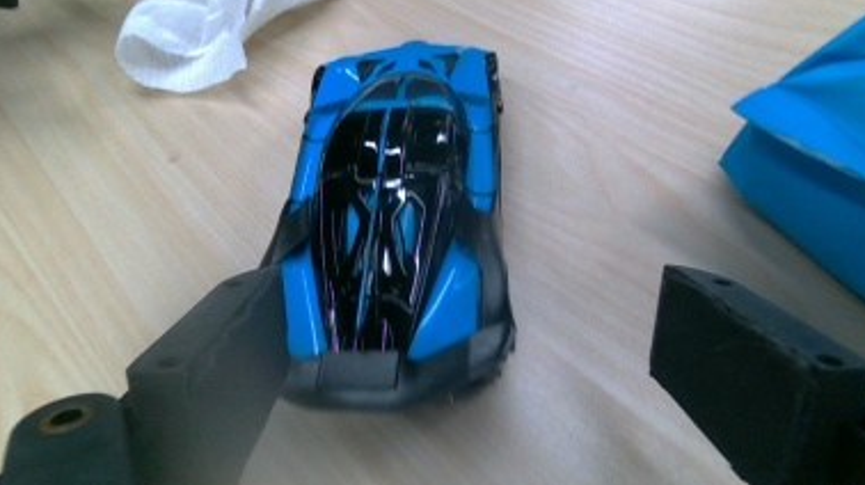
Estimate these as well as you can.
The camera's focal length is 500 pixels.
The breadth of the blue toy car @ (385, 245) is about 2.4 inches.
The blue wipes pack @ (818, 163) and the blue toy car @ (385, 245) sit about 4.2 inches from each other.
